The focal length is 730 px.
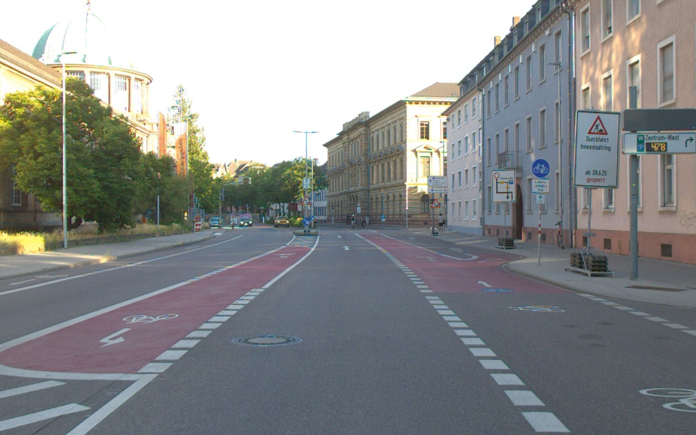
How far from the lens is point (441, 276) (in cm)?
1886

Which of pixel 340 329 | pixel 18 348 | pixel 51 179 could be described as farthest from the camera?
pixel 51 179

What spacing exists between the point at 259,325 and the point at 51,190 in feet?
101

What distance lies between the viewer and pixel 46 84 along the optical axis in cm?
4730

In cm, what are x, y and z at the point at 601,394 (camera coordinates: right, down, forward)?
(221, 147, 626)

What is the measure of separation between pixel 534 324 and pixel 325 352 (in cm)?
359

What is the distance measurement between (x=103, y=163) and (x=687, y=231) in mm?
29278

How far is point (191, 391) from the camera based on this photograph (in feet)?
21.1

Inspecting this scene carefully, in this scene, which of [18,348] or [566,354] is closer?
[566,354]

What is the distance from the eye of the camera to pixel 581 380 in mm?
6802

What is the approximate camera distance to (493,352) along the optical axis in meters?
8.09

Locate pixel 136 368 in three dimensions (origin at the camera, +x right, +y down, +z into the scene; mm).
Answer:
(-2117, 1439, 7437)

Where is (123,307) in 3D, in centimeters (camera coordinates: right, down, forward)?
(-387, 149, 1282)

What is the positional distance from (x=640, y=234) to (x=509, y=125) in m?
21.9

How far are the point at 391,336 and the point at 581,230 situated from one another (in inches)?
1022

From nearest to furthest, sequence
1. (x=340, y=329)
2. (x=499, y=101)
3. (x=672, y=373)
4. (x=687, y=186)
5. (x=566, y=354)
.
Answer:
(x=672, y=373) < (x=566, y=354) < (x=340, y=329) < (x=687, y=186) < (x=499, y=101)

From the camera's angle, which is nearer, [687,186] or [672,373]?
[672,373]

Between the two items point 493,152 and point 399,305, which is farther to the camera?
point 493,152

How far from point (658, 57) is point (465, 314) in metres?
17.4

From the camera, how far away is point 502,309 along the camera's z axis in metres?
12.1

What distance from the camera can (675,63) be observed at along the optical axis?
23395 millimetres

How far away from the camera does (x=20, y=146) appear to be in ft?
125

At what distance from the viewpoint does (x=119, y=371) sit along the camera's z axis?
7.19m
